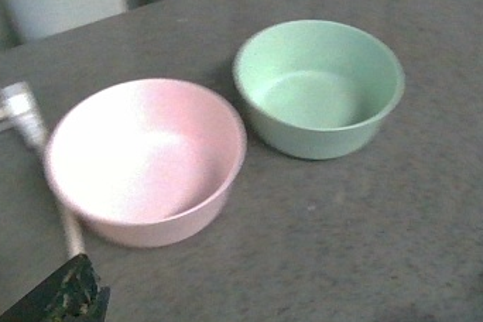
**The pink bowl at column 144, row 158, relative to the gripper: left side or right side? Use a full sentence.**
Horizontally, the pink bowl at column 144, row 158 is offset from the gripper to the left.

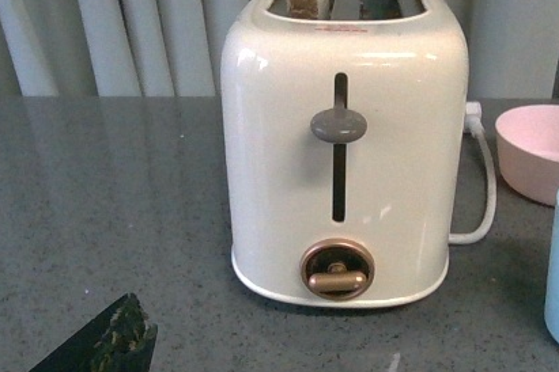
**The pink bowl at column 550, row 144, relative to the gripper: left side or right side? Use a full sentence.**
Horizontally, the pink bowl at column 550, row 144 is offset from the gripper to the right.

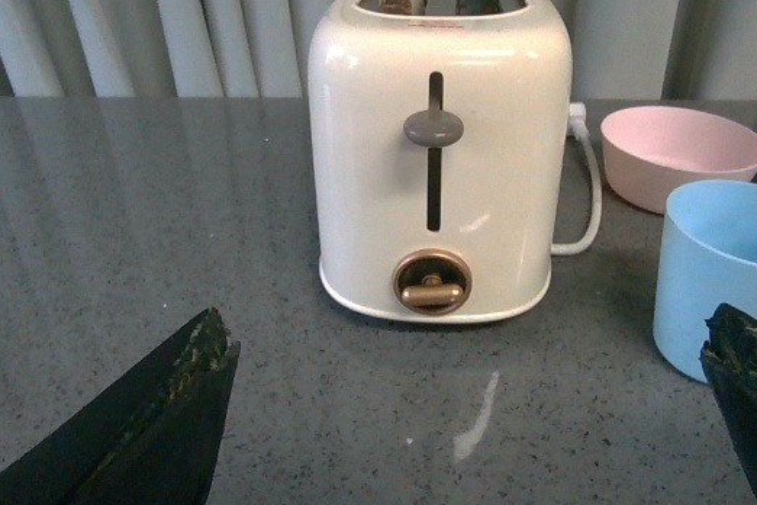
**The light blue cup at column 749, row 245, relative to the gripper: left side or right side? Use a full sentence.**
Horizontally, the light blue cup at column 749, row 245 is offset from the gripper to the right.

